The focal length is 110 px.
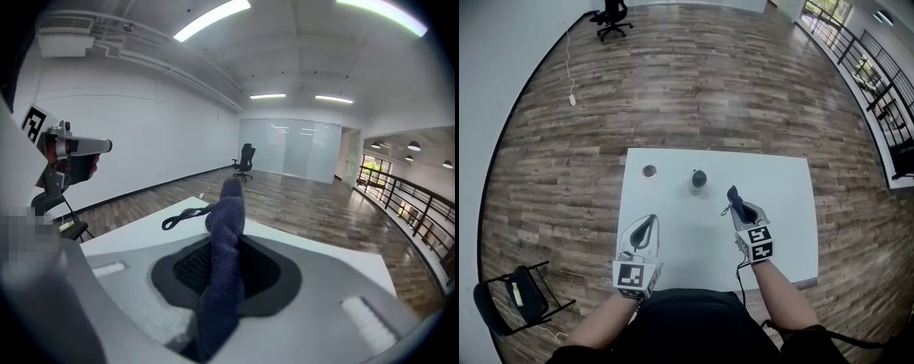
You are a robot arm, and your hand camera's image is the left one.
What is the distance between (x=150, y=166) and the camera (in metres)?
2.248

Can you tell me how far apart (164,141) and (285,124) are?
400.1 cm

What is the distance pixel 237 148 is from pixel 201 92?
2.760 metres

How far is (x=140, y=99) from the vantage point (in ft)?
5.347

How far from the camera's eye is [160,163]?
243.6 centimetres

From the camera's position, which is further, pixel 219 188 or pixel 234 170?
pixel 234 170

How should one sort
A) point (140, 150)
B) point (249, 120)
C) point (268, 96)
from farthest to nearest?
1. point (249, 120)
2. point (268, 96)
3. point (140, 150)

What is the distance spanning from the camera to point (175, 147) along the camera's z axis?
264.7cm

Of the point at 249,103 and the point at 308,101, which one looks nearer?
the point at 308,101

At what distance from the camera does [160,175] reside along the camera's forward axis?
2.501 metres

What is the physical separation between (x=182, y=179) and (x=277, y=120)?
3.933 m

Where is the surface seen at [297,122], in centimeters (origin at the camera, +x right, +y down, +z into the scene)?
(251.3, -215.4, 329.0)

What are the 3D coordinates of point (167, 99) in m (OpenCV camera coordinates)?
(-1.440, -1.983, 2.101)

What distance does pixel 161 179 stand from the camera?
2539mm

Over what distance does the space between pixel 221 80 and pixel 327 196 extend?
4.609m

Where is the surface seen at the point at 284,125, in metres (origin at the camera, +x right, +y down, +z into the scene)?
(2.111, -2.118, 3.572)

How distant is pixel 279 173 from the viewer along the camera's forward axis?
4.089 m

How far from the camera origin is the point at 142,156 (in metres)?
2.036

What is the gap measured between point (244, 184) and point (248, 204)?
97.4 cm

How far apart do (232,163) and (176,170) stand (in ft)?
8.640

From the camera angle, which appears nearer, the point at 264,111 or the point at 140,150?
the point at 140,150

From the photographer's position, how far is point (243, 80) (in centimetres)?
286.9

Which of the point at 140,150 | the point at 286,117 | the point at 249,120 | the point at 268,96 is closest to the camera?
the point at 140,150
